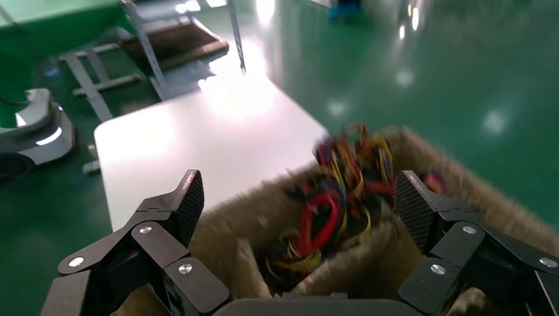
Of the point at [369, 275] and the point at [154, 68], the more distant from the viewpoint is the point at [154, 68].
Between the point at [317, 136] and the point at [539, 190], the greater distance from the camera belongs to the point at [539, 190].
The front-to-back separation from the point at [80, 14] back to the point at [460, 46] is 1.30 m.
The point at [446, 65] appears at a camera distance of 2.22 m.
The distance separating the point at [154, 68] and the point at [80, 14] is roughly 0.38 m.
